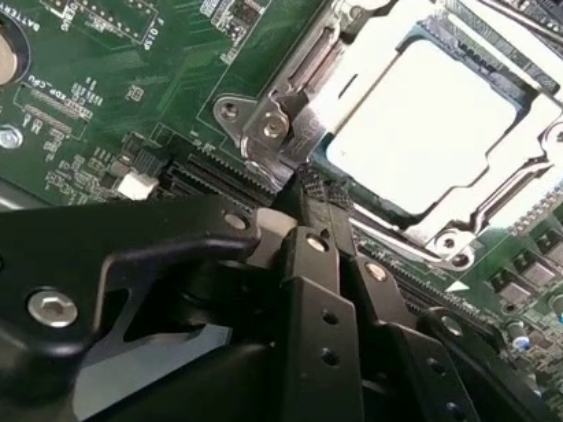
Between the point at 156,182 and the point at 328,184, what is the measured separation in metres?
0.050

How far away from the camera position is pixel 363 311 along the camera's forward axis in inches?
4.29

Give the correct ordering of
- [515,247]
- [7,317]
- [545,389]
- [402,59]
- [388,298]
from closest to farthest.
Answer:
[7,317]
[388,298]
[402,59]
[515,247]
[545,389]

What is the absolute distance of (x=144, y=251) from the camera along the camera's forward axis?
0.089 metres

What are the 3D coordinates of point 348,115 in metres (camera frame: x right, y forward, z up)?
(0.019, 0.154, 0.027)

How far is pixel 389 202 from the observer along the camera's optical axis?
172mm

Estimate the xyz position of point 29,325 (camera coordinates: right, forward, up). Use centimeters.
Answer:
(-3.1, 6.5, -1.4)

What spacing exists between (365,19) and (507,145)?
5.6 cm

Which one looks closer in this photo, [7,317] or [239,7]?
[7,317]

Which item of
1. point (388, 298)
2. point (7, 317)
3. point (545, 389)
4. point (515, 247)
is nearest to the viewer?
point (7, 317)

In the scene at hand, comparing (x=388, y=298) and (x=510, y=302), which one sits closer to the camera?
(x=388, y=298)

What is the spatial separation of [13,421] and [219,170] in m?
0.112

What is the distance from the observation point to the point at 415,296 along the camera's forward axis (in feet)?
0.643

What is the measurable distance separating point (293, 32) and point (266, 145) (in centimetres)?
3.3

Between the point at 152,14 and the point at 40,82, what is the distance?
0.133ft

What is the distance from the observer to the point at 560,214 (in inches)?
7.00

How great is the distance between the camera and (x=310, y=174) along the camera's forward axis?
159 mm

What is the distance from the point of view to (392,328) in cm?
10.0

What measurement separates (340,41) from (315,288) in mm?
75

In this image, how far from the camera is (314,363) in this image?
0.079 metres

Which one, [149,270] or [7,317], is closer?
[7,317]

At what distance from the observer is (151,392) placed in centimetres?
7.0

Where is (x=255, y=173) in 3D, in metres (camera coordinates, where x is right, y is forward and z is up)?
(-0.008, 0.170, 0.012)
